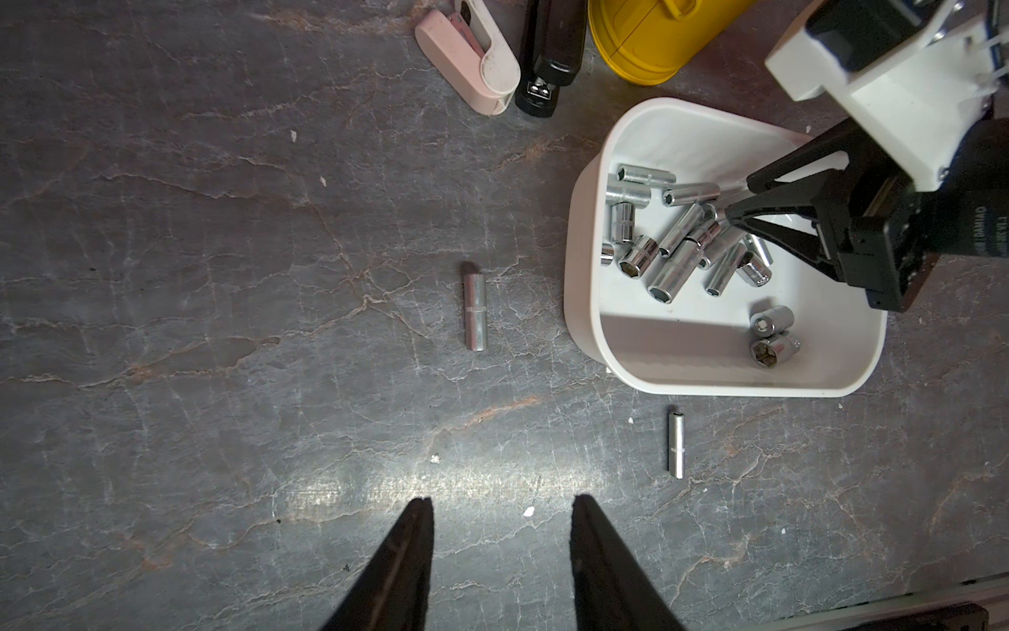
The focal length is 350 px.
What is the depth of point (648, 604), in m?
0.061
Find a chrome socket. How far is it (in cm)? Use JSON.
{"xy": [775, 349], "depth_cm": 29.1}
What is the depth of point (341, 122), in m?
0.223
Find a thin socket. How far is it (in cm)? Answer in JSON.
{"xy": [474, 283], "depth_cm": 23.5}
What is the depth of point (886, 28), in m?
0.140
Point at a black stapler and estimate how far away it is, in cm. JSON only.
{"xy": [552, 40], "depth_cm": 21.2}
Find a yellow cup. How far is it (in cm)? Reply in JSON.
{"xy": [649, 36], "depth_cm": 23.4}
